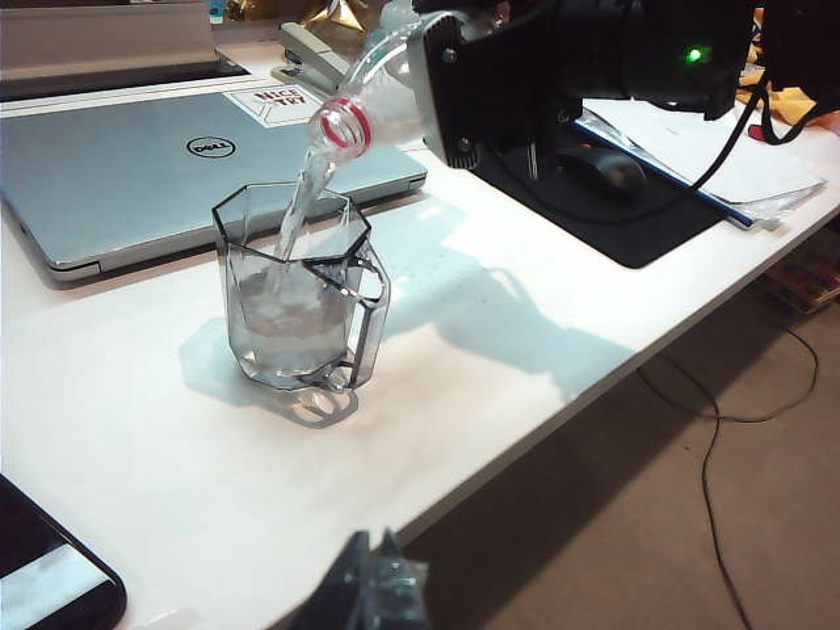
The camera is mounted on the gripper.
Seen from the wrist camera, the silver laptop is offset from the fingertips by 9.3 in to the left.
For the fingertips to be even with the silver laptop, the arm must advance 14.9 in.
